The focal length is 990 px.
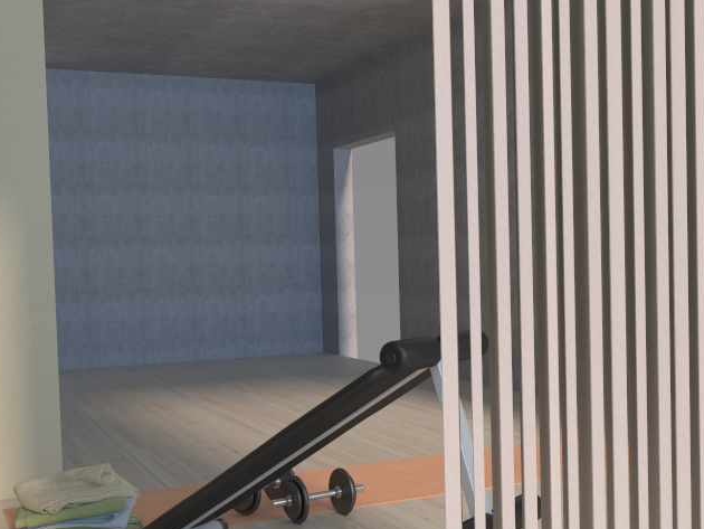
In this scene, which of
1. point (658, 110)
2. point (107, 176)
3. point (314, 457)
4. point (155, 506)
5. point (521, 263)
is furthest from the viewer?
point (107, 176)

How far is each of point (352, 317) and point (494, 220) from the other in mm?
8989

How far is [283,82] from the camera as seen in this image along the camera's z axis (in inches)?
401

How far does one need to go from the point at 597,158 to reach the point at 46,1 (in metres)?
6.61

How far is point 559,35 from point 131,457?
430cm

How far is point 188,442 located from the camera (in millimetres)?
5334

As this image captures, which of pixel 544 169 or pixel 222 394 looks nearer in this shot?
pixel 544 169

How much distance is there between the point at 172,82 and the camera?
32.0 ft

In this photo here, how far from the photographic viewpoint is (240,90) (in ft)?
32.9

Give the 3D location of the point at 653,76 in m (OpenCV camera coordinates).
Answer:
(0.33, -0.21, 1.08)

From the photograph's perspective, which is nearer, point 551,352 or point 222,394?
point 551,352

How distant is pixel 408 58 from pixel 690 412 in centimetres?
741

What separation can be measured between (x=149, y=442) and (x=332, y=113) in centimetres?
523

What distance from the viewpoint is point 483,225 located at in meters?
7.24

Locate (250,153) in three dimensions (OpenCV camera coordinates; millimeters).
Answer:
(-1007, -1105, 10062)

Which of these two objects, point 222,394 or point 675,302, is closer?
point 675,302

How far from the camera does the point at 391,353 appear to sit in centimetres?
245

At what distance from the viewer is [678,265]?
1.09 m

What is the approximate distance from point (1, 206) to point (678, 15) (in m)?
3.57

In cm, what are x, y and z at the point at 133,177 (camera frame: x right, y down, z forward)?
(-207, -82, 961)

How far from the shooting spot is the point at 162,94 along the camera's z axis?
9723 mm

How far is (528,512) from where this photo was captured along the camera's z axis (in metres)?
1.01

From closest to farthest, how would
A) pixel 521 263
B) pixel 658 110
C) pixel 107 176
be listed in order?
pixel 521 263 < pixel 658 110 < pixel 107 176
